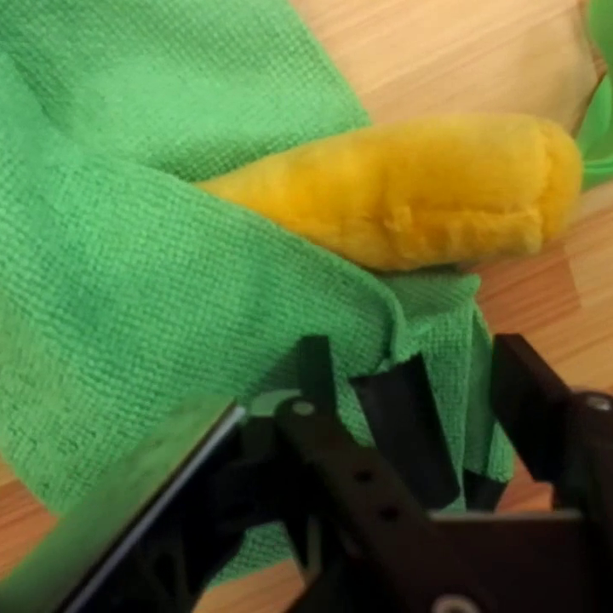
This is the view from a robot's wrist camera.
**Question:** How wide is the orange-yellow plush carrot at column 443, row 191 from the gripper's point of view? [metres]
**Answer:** Around 0.037 m.

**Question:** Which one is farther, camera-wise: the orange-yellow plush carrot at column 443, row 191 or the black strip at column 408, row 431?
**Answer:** The black strip.

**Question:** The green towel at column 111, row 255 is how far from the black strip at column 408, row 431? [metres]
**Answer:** Around 0.094 m.

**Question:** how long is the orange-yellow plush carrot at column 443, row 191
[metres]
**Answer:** Around 0.080 m.

